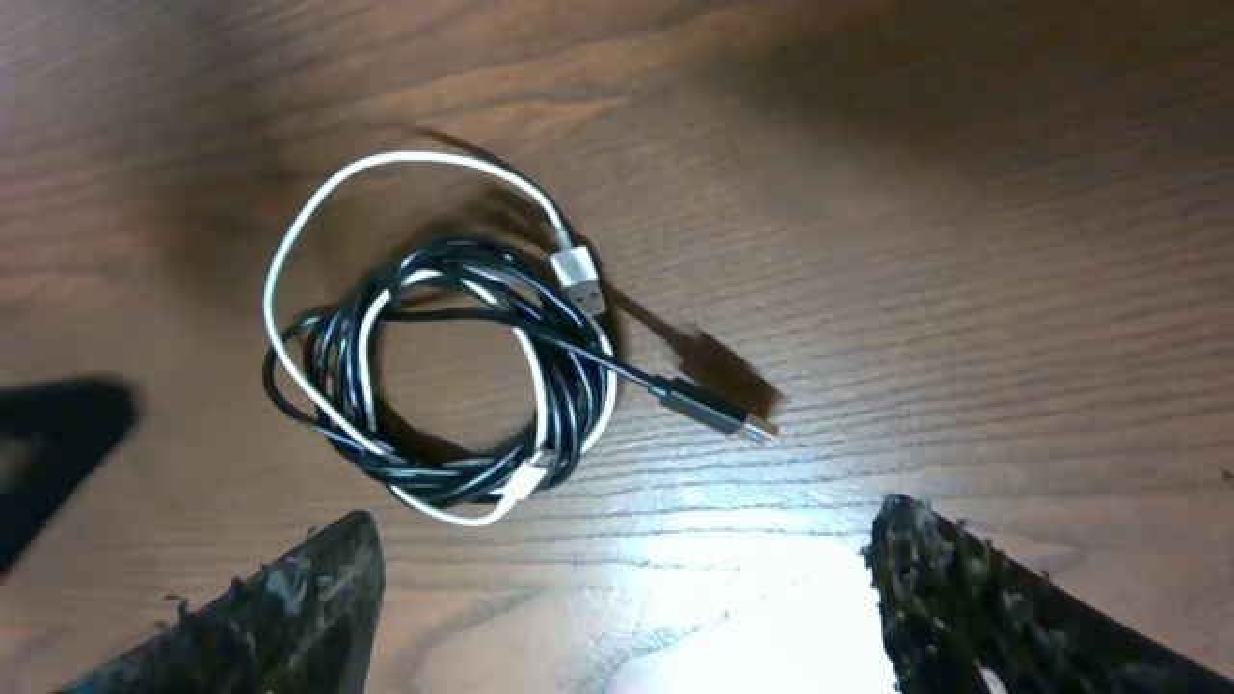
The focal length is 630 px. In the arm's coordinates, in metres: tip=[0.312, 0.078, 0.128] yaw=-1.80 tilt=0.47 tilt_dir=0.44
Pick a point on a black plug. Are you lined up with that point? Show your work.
Black plug: at (743, 413)
Going straight down, the gripper lands at: (722, 425)
Offset right in the picture ≈ 0.007 m
Offset up in the picture ≈ 0.005 m
Picture right, in the arm's axes = (cos(yaw), sin(yaw)) = (cos(-1.80), sin(-1.80)) = (-0.227, -0.974)
Picture up, in the arm's axes = (-sin(yaw), cos(yaw)) = (0.974, -0.227)
Move = offset right × picture right + offset up × picture up = 0.007 × (-0.227, -0.974) + 0.005 × (0.974, -0.227) = (0.003, -0.008) m
Goal = tip + move = (0.312, 0.078) + (0.003, -0.008) = (0.315, 0.070) m
Distance to move = √(0.003² + (-0.008)²) = 0.009 m
Lined up (within 0.02 m)? 0.009 < 0.02, so yes
